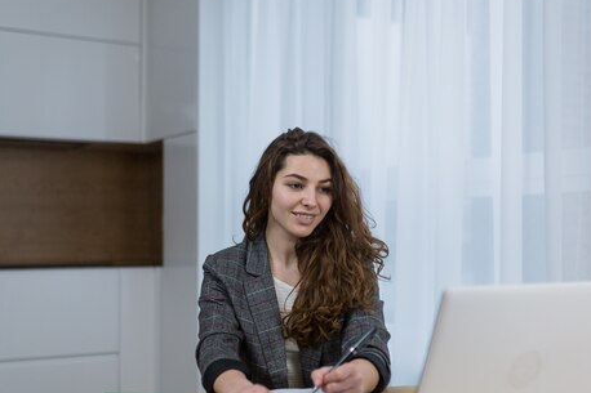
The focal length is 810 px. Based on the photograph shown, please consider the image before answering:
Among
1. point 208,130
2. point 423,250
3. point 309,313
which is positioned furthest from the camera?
point 208,130

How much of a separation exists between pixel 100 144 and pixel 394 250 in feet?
6.82

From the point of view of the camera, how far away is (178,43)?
3.81 metres

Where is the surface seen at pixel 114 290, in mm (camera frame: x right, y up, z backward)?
(-898, -466, -3969)

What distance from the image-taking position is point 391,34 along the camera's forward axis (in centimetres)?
267

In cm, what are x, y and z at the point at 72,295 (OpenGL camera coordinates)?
(-107, -48, -384)

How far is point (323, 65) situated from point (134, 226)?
73.2 inches

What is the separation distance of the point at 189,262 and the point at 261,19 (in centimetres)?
115

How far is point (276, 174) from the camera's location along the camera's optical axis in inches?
77.8

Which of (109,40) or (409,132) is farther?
(109,40)

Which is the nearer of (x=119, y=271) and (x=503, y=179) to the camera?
(x=503, y=179)

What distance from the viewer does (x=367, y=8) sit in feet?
9.17

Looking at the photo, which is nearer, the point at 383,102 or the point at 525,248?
the point at 525,248

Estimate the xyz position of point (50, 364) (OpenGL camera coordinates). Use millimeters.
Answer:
(-1155, -792, -3773)

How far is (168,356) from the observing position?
3.91 m

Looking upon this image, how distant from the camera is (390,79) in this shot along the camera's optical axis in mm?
2670

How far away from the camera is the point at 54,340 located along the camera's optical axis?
12.4ft

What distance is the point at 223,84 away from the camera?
12.0 feet

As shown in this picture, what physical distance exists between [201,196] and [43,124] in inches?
36.2

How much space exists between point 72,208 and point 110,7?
1078 mm

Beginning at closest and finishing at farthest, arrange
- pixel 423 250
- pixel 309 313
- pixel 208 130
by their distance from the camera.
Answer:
pixel 309 313
pixel 423 250
pixel 208 130

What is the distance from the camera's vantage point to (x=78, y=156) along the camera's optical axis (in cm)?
431

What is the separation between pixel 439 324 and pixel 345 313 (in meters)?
0.84
